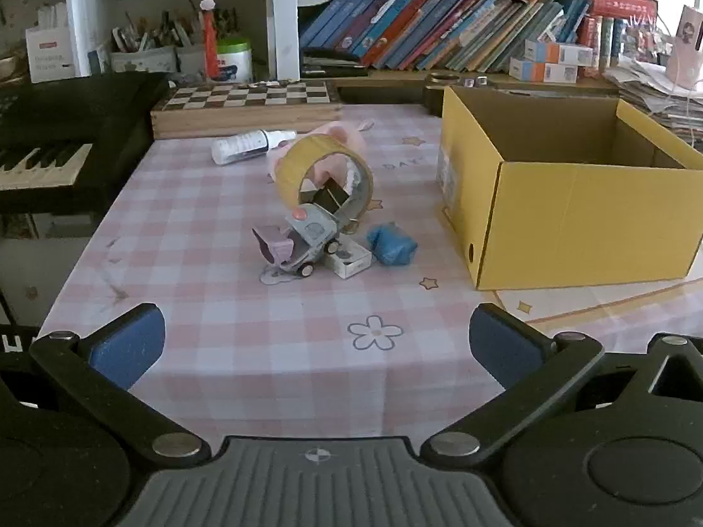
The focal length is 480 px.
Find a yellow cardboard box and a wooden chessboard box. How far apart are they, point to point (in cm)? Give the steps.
Yellow cardboard box: pixel (559, 189), depth ≈ 32.8 cm
Wooden chessboard box: pixel (221, 109), depth ≈ 67.3 cm
Offset in the image plane ≈ 34.4 cm
Depth offset = 67.3 - 32.8 = 34.5 cm
Straight-line distance = √(offset in the image plane² + depth offset²) = √(34.4² + 34.5²) = 48.7 cm
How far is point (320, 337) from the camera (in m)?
0.334
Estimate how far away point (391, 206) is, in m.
0.502
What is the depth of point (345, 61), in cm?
84.4
